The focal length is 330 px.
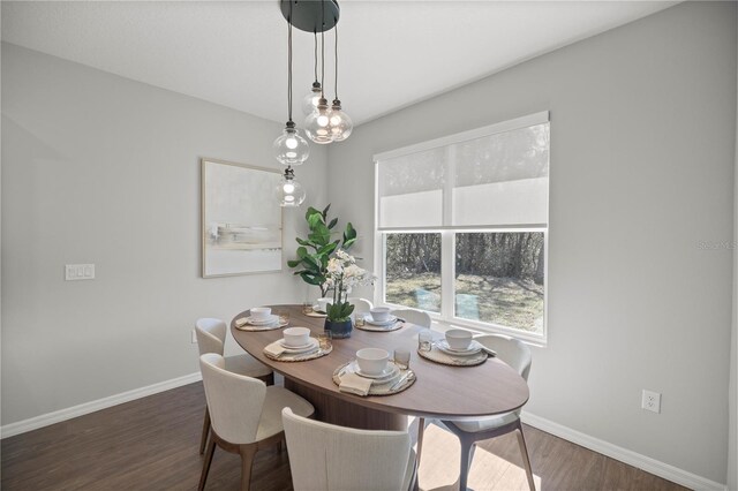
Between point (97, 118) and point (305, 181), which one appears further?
point (305, 181)

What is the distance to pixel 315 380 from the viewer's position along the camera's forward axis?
136 cm

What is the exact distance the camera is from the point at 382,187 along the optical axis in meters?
3.66

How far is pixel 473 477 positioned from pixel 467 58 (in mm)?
2814

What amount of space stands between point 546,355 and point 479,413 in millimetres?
1589

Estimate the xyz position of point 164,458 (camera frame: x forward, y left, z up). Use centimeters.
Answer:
(207, 130, -135)

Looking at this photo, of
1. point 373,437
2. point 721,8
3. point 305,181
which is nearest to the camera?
point 373,437

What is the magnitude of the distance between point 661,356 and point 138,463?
10.6 ft

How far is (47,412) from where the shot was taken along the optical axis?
2.42 metres

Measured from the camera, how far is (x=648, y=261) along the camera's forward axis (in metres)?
1.98

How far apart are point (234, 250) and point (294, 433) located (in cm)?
267

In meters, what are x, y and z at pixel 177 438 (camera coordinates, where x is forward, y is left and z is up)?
(2.27, 1.34, -1.34)

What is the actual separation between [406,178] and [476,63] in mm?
1212

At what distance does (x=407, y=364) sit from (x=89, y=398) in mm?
2732

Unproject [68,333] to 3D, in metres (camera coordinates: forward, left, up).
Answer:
(2.51, 2.31, -0.68)

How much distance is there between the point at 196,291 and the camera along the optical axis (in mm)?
3191

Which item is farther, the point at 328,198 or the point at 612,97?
the point at 328,198

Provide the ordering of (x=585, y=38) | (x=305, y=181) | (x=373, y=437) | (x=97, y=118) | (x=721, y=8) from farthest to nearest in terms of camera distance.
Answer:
(x=305, y=181) → (x=97, y=118) → (x=585, y=38) → (x=721, y=8) → (x=373, y=437)

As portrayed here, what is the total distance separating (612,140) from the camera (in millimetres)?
2107

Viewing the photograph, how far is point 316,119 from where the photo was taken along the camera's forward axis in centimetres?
165

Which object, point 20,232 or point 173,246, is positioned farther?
point 173,246

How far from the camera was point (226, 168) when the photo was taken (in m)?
3.34

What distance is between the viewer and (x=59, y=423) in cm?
244
